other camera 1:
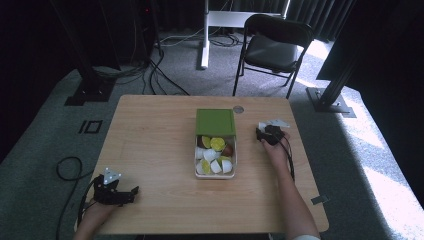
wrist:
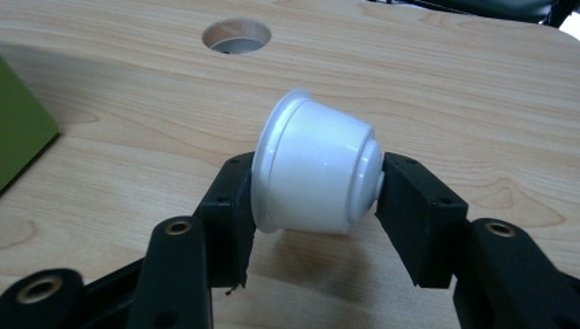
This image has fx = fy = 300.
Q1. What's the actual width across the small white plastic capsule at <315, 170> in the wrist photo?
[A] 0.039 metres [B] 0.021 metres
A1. [A] 0.039 metres

